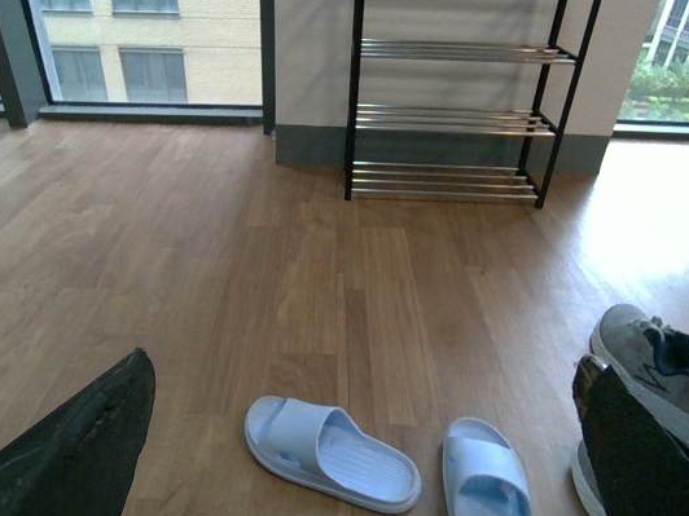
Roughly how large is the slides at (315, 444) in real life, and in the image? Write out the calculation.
Physical size ≈ 23.5 cm
Edges: (245, 418), (420, 483)
Size in pixels = √((420 - 245)² + (483 - 418)²) = 187 px
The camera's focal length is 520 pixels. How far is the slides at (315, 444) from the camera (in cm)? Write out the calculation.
Depth = focal length × physical size / size in pixels = 520 × 23.5 / 187 = 65.3 cm
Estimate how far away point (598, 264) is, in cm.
103.4
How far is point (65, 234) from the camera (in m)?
1.126
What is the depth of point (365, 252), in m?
1.065
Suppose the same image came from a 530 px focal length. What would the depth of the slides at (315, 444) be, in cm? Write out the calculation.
Depth = focal length × physical size / size in pixels = 530 × 23.5 / 187 = 66.6 cm
